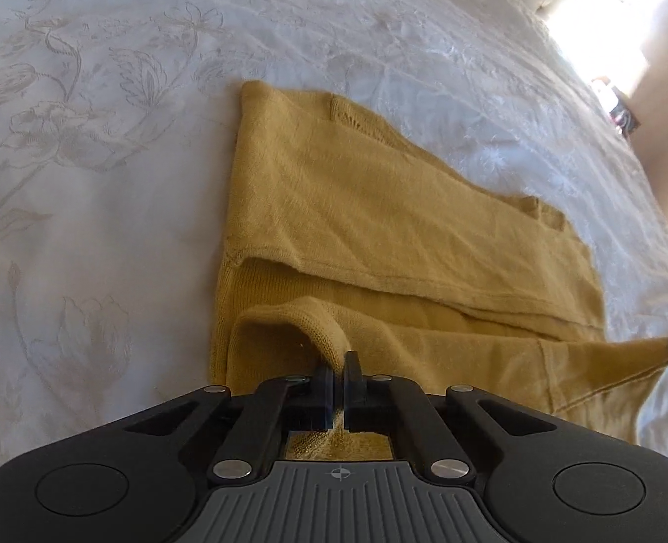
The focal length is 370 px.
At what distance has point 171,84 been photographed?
0.214m

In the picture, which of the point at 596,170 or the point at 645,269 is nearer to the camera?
the point at 645,269

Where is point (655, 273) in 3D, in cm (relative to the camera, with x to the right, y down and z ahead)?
(58.0, 0.0, 47.2)

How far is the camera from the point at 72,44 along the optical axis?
0.186m

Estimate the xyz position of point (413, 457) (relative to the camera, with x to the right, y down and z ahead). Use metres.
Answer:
(0.016, 0.037, 0.066)

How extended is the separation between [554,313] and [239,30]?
0.377 metres

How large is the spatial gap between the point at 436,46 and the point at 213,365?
1.754 ft

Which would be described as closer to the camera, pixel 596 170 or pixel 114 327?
pixel 114 327

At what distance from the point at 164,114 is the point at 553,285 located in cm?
34.8

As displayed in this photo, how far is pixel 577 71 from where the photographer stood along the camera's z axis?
986mm

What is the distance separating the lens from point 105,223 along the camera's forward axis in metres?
0.160

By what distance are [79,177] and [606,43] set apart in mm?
1985

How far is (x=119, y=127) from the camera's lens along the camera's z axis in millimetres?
185

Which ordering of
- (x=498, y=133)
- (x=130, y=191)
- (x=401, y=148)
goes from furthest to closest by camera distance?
(x=498, y=133) > (x=401, y=148) > (x=130, y=191)

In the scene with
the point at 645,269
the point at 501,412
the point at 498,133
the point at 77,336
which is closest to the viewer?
the point at 501,412

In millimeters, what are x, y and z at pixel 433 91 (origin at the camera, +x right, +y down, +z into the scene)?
(110, -201, 362)

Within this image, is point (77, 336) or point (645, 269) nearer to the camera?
point (77, 336)

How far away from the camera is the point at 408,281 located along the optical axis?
222 mm

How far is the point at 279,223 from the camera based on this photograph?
19.8cm

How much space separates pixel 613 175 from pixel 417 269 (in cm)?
77.7

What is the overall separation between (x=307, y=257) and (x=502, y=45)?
0.876 meters

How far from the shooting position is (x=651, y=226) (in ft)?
2.055

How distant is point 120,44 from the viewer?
20.6cm
